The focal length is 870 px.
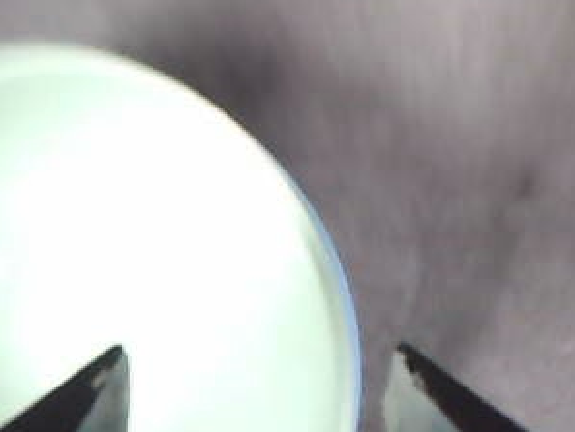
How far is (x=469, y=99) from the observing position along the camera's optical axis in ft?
0.795

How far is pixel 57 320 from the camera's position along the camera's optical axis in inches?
9.57

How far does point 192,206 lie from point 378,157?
54 mm

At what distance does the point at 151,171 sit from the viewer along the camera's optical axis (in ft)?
0.753

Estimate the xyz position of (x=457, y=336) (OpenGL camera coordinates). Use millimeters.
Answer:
(47, -33, -241)

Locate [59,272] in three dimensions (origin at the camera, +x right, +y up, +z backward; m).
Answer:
(-0.064, -0.016, -0.242)

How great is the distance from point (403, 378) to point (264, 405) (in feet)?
0.357

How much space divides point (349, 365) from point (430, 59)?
97 mm

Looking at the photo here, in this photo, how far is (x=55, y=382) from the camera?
0.798ft

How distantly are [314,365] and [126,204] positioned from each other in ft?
0.228

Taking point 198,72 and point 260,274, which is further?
point 198,72

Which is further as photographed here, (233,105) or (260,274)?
(233,105)

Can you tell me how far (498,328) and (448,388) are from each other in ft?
0.424

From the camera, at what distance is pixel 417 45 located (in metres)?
0.245

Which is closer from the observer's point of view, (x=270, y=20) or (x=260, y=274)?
(x=260, y=274)

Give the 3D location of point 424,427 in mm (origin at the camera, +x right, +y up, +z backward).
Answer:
(17, -27, -112)

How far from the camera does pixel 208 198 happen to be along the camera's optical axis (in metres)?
0.231

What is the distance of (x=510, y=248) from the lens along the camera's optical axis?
0.787ft

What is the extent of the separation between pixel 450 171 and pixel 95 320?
107mm

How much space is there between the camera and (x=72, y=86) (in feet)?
0.668

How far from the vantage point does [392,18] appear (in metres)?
0.246
